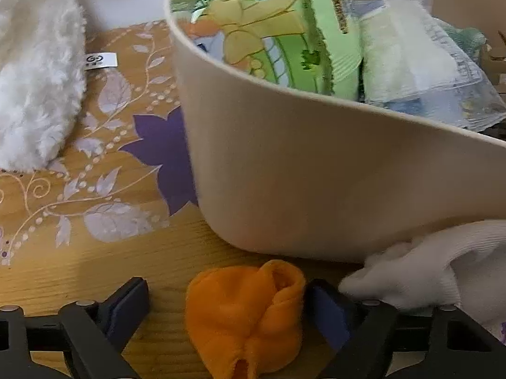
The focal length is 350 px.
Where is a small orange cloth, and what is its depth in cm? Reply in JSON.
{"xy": [243, 315], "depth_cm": 12.8}
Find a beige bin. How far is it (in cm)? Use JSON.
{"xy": [298, 173], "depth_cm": 9.3}
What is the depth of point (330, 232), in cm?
12.5
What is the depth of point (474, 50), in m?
0.150
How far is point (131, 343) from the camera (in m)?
0.152
